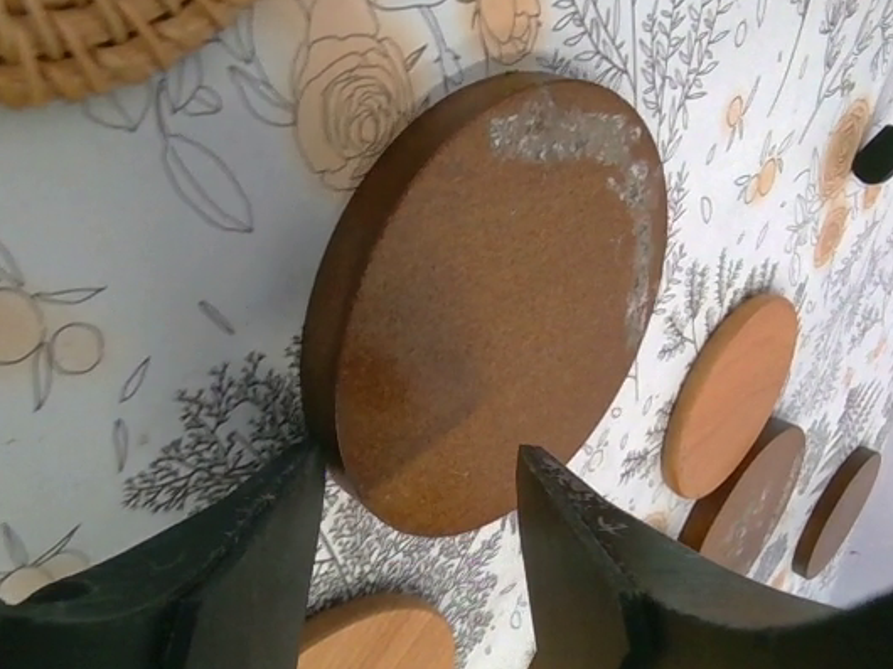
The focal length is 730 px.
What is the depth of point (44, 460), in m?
0.11
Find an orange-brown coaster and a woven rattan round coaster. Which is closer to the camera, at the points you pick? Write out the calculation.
Orange-brown coaster: at (482, 302), depth ≈ 15.2 cm
Woven rattan round coaster: at (21, 32), depth ≈ 8.5 cm
Comparison: 8.5 < 15.2
Answer: woven rattan round coaster
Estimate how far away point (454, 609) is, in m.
0.22
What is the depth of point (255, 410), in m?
0.14
